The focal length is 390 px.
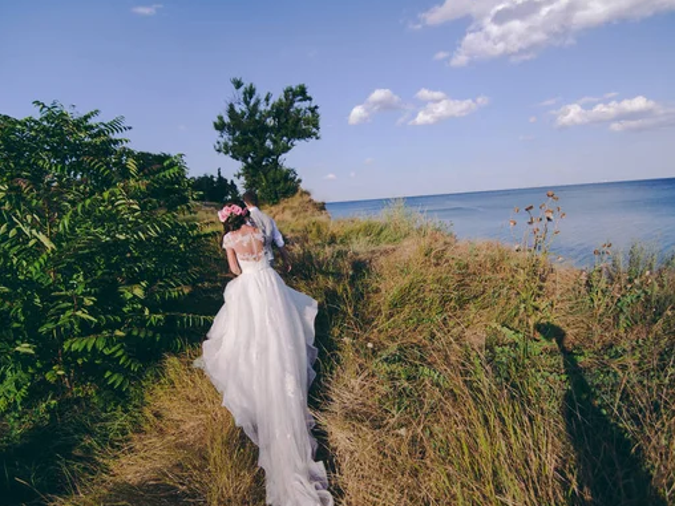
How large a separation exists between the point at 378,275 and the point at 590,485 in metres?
3.98

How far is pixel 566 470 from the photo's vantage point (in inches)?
105

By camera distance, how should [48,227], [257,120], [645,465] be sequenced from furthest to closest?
[257,120], [48,227], [645,465]

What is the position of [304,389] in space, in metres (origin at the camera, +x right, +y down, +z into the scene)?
(-0.31, 1.30, 3.75)

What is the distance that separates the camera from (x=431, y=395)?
352cm

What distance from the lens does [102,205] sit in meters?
4.03

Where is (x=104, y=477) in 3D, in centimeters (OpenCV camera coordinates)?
(-212, 204, 357)

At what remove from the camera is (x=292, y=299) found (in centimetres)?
432

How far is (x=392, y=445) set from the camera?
10.4ft

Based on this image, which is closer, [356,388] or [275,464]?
[275,464]

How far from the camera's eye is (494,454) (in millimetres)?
2727

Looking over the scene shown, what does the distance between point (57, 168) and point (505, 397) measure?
15.5 ft

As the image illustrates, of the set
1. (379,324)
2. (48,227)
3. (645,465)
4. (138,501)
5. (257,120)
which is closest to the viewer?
(645,465)

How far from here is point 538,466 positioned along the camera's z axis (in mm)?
2646

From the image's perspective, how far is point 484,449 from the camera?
274 cm

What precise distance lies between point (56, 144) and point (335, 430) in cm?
415

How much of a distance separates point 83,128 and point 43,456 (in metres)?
3.46

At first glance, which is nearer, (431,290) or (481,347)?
(481,347)

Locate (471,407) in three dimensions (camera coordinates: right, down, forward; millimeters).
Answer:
(1034, 1194, 3077)

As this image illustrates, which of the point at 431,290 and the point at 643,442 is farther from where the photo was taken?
the point at 431,290

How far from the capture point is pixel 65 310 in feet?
12.2

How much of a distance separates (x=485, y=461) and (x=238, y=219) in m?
3.16

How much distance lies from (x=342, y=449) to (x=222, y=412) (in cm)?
130
